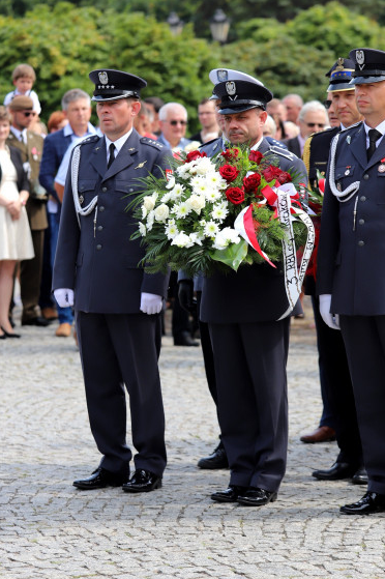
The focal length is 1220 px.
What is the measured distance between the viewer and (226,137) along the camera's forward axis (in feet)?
21.4

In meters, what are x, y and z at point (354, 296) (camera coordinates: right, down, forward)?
(0.82, 0.04, 6.16)

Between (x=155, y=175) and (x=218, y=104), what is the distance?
0.55 meters

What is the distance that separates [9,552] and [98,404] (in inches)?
57.5

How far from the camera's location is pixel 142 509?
629 centimetres

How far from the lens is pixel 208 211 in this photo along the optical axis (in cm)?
607

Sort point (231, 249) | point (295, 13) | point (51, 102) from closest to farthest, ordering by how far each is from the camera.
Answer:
point (231, 249) < point (51, 102) < point (295, 13)

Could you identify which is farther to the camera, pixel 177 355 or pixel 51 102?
pixel 51 102

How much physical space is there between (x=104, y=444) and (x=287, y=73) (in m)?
19.1

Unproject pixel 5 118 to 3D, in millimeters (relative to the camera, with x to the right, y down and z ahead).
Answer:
(-1870, -1709, 12221)

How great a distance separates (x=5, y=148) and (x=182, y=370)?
3.43m

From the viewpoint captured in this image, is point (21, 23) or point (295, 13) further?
point (295, 13)

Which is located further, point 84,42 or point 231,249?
point 84,42

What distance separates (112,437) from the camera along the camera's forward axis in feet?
22.4

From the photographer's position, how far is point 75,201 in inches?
271

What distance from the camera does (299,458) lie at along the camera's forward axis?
24.5ft

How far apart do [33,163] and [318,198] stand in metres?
6.36

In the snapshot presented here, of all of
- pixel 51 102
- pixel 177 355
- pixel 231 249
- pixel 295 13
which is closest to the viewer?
pixel 231 249

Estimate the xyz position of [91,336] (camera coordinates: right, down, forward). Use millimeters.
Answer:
(-565, 261, 6826)

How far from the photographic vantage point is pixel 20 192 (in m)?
12.6

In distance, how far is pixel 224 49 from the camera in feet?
82.0

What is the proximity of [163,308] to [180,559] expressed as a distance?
1715mm

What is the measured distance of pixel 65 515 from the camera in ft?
20.3
